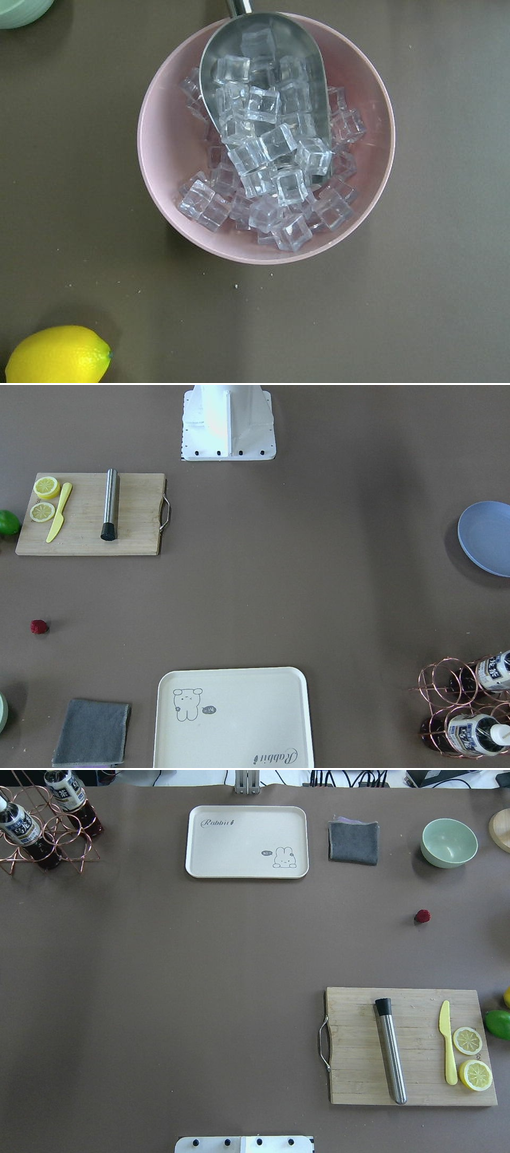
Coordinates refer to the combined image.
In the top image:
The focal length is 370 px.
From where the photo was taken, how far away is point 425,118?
1.242ft

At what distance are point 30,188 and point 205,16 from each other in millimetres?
266

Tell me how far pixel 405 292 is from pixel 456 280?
50 mm

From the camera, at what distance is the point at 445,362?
35.2 cm

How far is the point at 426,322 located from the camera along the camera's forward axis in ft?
1.172

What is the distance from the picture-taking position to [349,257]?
36.8cm

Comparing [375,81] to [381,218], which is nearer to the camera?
[375,81]

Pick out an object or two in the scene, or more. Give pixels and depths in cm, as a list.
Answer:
- pink ice bowl (263, 135): 29.2 cm

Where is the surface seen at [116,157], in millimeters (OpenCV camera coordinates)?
(-149, -35, 393)

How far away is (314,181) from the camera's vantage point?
0.984 feet

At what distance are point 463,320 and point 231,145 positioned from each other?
11.02 inches

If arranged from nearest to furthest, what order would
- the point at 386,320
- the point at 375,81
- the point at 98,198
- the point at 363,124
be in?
the point at 375,81, the point at 363,124, the point at 386,320, the point at 98,198

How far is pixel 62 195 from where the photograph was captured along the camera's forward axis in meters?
0.392

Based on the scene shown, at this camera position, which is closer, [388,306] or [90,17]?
[388,306]

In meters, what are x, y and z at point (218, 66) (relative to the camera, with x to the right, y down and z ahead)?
(-0.031, -0.101, 0.300)

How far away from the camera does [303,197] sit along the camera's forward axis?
11.43 inches

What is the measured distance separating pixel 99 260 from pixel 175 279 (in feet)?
0.267

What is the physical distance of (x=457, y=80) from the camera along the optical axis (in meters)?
0.381
